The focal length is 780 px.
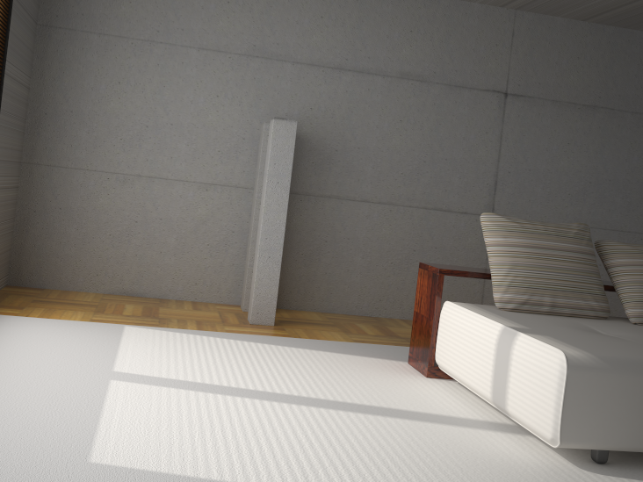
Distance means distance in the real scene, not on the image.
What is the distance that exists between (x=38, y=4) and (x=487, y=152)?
439cm

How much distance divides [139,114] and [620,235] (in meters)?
4.93

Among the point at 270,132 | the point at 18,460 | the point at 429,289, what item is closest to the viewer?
the point at 18,460

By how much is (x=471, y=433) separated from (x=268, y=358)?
161cm

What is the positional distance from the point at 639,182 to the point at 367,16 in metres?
3.28

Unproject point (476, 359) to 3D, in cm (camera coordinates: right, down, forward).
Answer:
(88, 67, 444)

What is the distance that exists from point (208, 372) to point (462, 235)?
3.77 metres

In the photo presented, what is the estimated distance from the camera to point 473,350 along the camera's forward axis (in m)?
4.50

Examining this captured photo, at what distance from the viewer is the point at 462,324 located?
4.69 m

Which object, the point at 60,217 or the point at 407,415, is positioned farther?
the point at 60,217

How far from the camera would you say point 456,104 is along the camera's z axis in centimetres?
752

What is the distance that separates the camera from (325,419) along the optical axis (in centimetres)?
391

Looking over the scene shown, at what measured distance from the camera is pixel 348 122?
24.0 feet

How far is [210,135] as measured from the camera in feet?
23.2

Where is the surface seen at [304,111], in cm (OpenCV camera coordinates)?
(-16, -121, 723)

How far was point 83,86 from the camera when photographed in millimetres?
6818

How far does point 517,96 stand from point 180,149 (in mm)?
3340

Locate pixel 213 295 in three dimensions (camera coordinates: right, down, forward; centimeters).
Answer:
(-99, 50, 720)

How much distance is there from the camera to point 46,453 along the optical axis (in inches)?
119

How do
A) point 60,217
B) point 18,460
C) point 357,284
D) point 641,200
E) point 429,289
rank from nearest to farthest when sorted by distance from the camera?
point 18,460 → point 429,289 → point 60,217 → point 357,284 → point 641,200

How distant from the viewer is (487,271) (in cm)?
529

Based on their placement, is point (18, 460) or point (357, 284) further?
point (357, 284)

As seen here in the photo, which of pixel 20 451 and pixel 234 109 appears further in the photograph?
pixel 234 109
